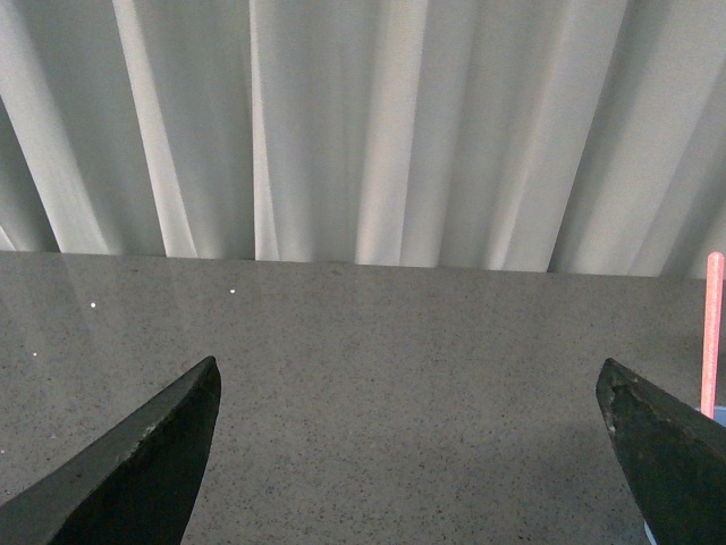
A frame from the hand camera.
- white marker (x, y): No white marker in this image.
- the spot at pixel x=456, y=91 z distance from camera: 531 millimetres.
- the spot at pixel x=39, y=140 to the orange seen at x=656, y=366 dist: Can't see any orange.
